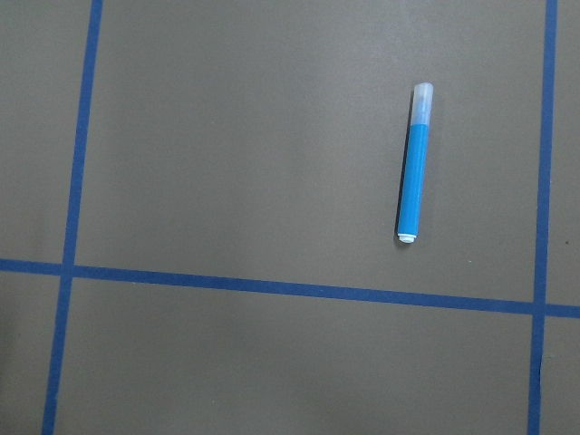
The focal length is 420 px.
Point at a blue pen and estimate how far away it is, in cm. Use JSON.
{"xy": [410, 212], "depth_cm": 34.0}
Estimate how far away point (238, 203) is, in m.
0.354
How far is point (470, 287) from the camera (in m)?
0.346
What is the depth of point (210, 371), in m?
0.343
